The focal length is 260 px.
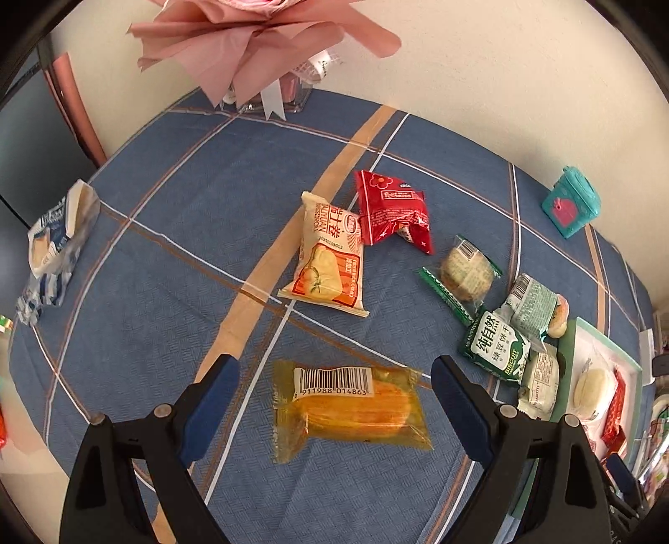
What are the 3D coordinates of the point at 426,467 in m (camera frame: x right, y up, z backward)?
(0.075, -0.145, -0.160)

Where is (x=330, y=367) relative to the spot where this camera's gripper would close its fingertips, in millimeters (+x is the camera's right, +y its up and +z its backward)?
(-2, -26, -58)

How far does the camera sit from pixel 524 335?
0.614 ft

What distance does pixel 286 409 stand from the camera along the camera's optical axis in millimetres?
143

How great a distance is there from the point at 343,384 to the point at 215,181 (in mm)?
253

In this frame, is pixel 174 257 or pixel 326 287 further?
pixel 174 257

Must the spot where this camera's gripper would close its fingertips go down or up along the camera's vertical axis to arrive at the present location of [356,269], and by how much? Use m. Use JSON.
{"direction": "up", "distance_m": 0.048}

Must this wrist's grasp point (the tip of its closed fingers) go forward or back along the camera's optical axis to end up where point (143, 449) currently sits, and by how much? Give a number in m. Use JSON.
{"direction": "back", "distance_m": 0.084}

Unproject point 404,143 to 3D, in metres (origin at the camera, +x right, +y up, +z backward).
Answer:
(0.096, 0.196, -0.302)

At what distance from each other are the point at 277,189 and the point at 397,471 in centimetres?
28.6

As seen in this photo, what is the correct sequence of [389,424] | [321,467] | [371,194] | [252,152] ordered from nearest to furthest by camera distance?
[389,424] → [321,467] → [371,194] → [252,152]

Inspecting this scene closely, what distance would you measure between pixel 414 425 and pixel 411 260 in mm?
145

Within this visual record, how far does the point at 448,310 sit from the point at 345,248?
0.11 meters

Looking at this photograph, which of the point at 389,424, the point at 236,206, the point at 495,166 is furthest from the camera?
the point at 495,166

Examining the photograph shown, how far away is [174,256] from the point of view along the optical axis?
0.704ft

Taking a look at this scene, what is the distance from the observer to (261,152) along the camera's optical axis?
0.911 ft

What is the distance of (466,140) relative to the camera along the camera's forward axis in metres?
0.33

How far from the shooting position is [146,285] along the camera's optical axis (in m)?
0.20

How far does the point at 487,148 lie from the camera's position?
330 millimetres

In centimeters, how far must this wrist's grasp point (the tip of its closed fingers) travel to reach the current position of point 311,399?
3.2

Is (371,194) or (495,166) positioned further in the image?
(495,166)

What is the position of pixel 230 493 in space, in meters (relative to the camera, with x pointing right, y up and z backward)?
(-0.080, -0.160, -0.140)

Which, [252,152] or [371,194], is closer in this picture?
[371,194]

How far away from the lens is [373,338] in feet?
0.66

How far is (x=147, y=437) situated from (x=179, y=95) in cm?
60.5

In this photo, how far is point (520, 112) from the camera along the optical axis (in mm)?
247

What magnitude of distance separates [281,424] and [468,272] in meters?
0.19
